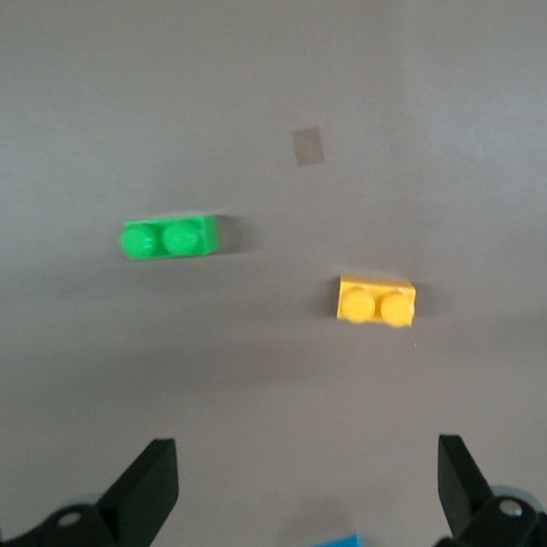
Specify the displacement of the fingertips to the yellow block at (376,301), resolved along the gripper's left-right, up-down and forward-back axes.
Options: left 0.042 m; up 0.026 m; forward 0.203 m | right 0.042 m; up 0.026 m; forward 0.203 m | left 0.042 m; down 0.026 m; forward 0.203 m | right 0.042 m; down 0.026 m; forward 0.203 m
right 0.042 m; up 0.026 m; forward 0.203 m

